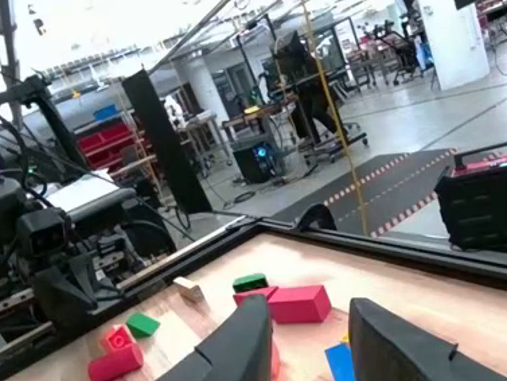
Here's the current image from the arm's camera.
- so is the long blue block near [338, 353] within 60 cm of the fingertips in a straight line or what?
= Yes
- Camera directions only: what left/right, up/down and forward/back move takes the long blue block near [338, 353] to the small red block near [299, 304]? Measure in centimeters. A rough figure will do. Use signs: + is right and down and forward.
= (-2, -2, 12)
